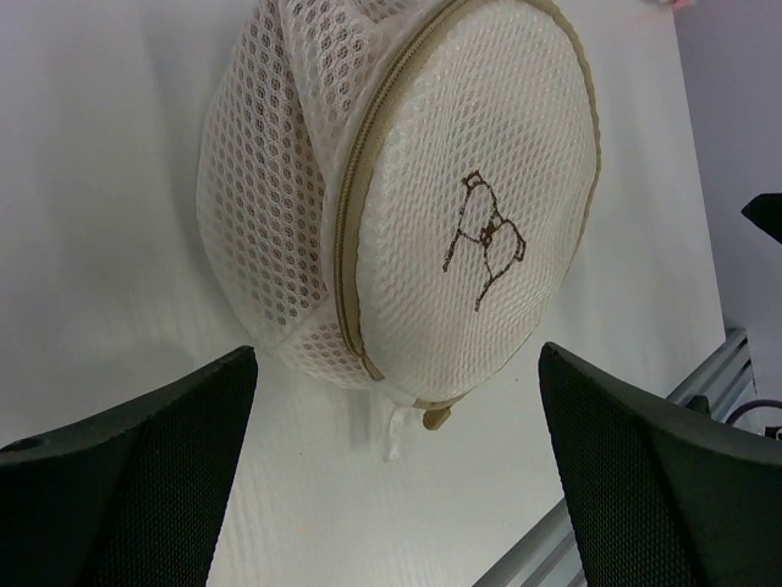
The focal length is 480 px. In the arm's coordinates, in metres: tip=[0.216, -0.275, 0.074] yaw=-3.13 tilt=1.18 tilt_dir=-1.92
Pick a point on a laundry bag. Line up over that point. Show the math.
Laundry bag: at (400, 168)
Where the gripper would land: (378, 356)
Gap right in the picture ≈ -0.015 m (measured in the arm's xy plane; from this camera angle, the point appears right of the landing spot)
Gap up in the picture ≈ 0.049 m
Picture right, in the arm's axes = (cos(yaw), sin(yaw)) = (cos(-3.13), sin(-3.13)) = (-1.000, -0.012)
Picture up, in the arm's axes = (-sin(yaw), cos(yaw)) = (0.012, -1.000)
Move = gap right × picture right + gap up × picture up = -0.015 × (-1.000, -0.012) + 0.049 × (0.012, -1.000) = (0.016, -0.049) m
Goal = tip + move = (0.216, -0.275) + (0.016, -0.049) = (0.232, -0.324) m
Length of the move = √(0.016² + (-0.049)²) = 0.052 m
Lined up before moving (within 0.02 m)? 0.052 ≥ 0.02, so no
